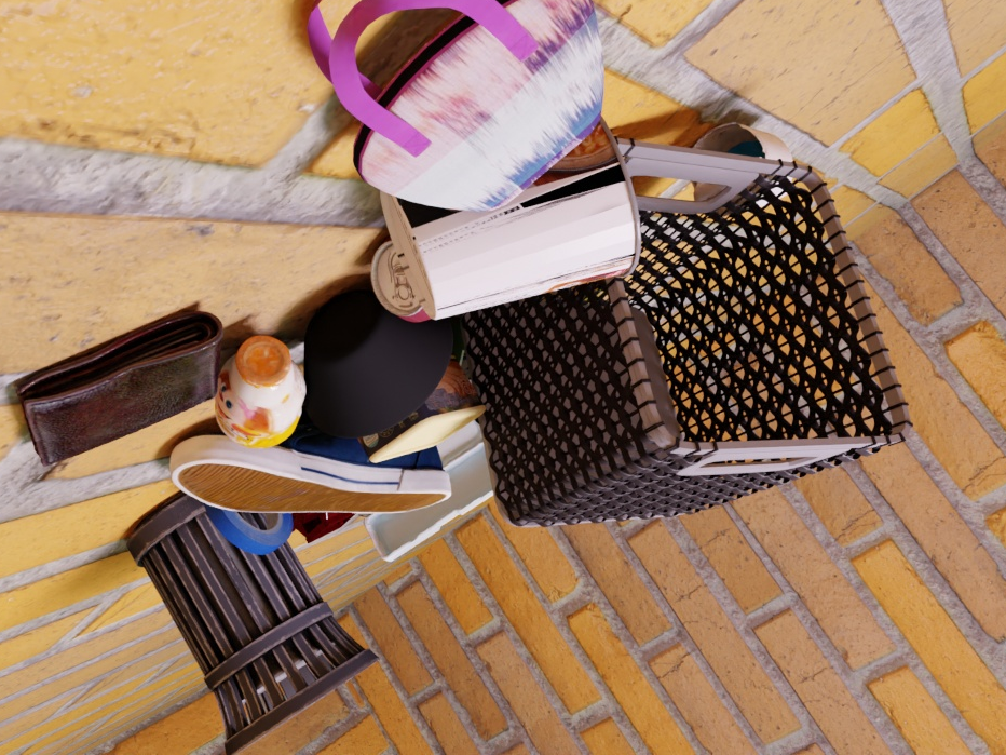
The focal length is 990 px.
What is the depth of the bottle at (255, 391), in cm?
68.6
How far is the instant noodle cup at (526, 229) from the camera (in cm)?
59.5
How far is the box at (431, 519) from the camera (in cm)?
127.7
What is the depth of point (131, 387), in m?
0.586
